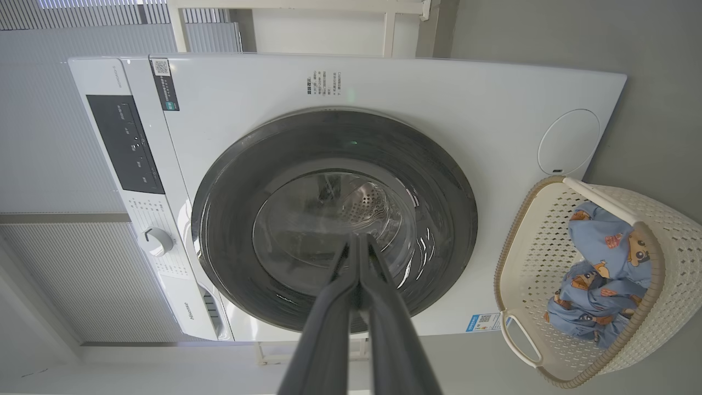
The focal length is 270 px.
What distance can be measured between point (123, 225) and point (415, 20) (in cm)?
192.1

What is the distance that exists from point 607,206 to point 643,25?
293 mm

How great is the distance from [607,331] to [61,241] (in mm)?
2601

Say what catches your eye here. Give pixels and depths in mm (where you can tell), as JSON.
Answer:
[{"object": "dial", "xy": [156, 242], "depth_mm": 458}, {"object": "basket", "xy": [672, 214]}, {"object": "door", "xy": [230, 181], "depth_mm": 372}]

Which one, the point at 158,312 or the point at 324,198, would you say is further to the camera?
the point at 158,312

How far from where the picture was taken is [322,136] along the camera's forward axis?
35.6 centimetres

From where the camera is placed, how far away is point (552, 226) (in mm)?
456

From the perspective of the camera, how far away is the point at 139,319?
6.793 feet

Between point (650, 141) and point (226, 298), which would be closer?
point (650, 141)

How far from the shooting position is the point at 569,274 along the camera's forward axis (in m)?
0.398

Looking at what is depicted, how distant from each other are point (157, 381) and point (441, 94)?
109.60 inches

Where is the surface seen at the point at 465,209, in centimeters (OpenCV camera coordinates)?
(17.8, 2.0, 42.0)

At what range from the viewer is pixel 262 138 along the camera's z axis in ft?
1.127

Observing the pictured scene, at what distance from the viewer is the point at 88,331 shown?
2155 mm

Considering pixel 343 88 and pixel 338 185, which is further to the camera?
pixel 338 185

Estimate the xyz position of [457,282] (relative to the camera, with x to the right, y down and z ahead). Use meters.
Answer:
(0.216, 0.176, 0.550)

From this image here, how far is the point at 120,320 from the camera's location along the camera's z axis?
6.820ft

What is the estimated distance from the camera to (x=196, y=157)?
39.9cm
